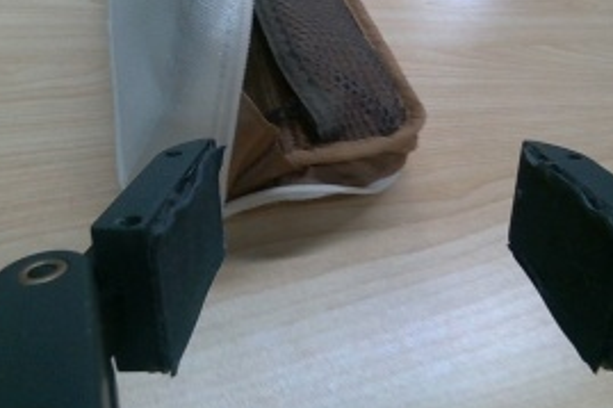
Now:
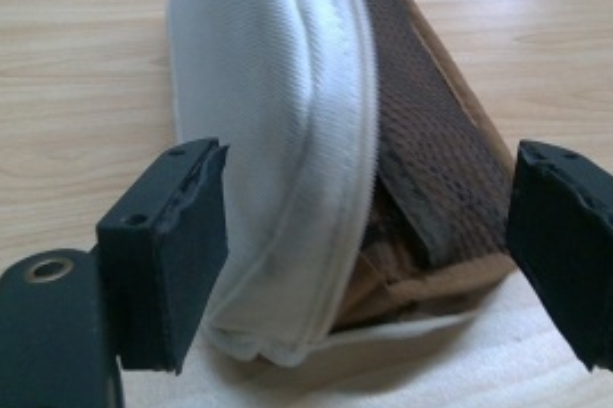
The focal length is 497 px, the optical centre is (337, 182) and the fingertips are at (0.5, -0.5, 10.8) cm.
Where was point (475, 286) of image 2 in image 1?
[357, 156]
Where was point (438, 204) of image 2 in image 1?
[327, 89]
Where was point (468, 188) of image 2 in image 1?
[356, 83]
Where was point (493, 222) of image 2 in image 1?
[376, 111]
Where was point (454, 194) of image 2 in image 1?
[343, 87]
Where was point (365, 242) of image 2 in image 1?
[261, 116]
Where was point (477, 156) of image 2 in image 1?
[368, 64]
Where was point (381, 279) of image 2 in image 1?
[272, 141]
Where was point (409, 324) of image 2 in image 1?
[303, 187]
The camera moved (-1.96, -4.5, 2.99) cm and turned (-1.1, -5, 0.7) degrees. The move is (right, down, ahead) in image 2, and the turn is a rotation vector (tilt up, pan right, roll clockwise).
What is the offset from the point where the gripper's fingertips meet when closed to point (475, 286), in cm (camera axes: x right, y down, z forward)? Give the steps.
In image 1: (357, 156)
Lens distortion: small
Corrected for the turn = (357, 156) rotated by (1.1, 5, -0.7) degrees = (400, 146)
Shift in y = 146 - 286 = -140 px
Pixels from centre = 146 - 182 = -36 px
Depth = (focal length * move down - pixels from centre * move ahead) / shift = (497 * (-4.5) - (-36) * 2.99) / (-140) = (-2236.5 - (-107.64)) / (-140) = -2128.86 / (-140) = 15.2 cm
Right of the camera = (x - centre x) * depth / focal length = (475 - 337) * 15.2 / 497 = 4.2 cm
Down from the camera = (y - centre y) * depth / focal length = (286 - 182) * 15.2 / 497 = 3.2 cm
From the fingertips = (right, down, depth) - fingertips = (4.2, 3.2, 15.2) - (0.5, -0.5, 10.8) = (3.7, 3.7, 4.4) cm
Is that point where the fingertips would close? no
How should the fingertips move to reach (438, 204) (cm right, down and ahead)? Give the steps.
In image 1: (327, 89)
Lens distortion: small
Corrected for the turn = (327, 89) rotated by (1.1, 5, -0.7) degrees = (369, 79)
Shift in y = 79 - 204 = -125 px
Pixels from centre = 79 - 182 = -103 px
Depth = (focal length * move down - pixels from centre * move ahead) / shift = (497 * (-4.5) - (-103) * 2.99) / (-125) = (-2236.5 - (-307.97)) / (-125) = -1928.53 / (-125) = 15.4 cm
Right of the camera = (x - centre x) * depth / focal length = (438 - 337) * 15.4 / 497 = 3.1 cm
Down from the camera = (y - centre y) * depth / focal length = (204 - 182) * 15.4 / 497 = 0.7 cm
From the fingertips = (right, down, depth) - fingertips = (3.1, 0.7, 15.4) - (0.5, -0.5, 10.8) = (2.6, 1.2, 4.6) cm
Is that point where the fingertips would close? no
